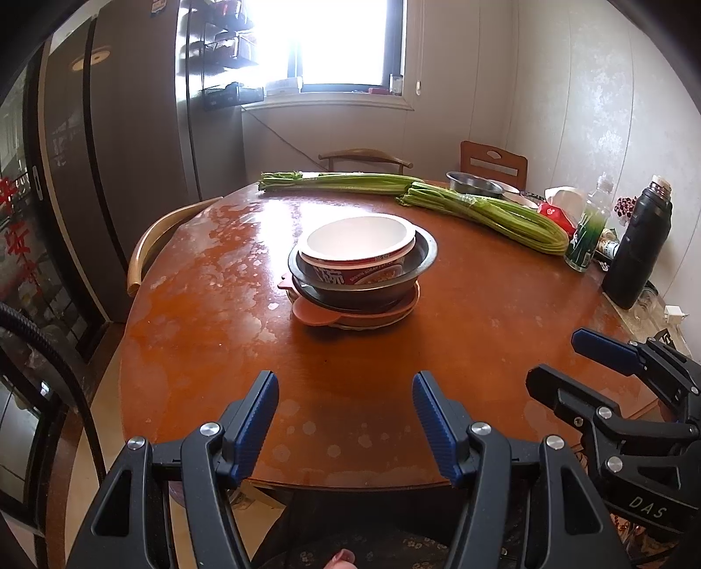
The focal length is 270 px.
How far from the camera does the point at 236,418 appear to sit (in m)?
0.08

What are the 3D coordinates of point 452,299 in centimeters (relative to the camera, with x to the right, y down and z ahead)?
(13.6, -0.9, 33.4)

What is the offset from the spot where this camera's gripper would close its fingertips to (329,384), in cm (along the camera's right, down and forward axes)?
(-1.7, 3.6, 10.5)

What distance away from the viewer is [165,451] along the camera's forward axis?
63mm

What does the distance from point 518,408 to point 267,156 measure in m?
1.52

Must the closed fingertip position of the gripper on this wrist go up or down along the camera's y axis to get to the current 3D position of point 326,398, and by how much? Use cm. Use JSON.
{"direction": "down", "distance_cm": 4.6}

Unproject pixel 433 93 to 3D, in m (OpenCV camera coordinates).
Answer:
(0.452, -1.134, 1.050)

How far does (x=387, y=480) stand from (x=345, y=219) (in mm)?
251

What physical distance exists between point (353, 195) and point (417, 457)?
1.880 feet

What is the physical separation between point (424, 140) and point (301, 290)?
1.41 meters

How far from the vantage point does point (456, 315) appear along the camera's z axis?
313mm

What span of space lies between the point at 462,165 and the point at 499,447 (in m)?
1.39

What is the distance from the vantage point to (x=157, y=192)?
733 mm

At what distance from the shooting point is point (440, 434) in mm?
78

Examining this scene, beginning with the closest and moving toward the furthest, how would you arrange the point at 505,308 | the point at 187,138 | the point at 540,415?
1. the point at 540,415
2. the point at 505,308
3. the point at 187,138

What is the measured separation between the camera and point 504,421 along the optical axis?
20.5 cm

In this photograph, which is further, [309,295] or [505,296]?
[505,296]

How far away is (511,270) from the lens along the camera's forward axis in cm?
40.0

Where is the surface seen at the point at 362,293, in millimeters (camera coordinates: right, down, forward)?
(11, -10, 215)

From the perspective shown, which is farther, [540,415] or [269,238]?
[269,238]

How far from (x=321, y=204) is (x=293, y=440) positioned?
48.8 cm

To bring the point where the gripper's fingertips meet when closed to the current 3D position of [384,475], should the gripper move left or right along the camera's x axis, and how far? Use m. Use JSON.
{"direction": "right", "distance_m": 0.028}

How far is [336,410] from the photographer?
217 millimetres

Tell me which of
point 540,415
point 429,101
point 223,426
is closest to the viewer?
point 223,426

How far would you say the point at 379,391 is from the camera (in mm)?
233

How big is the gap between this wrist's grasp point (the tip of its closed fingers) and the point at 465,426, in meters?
0.07
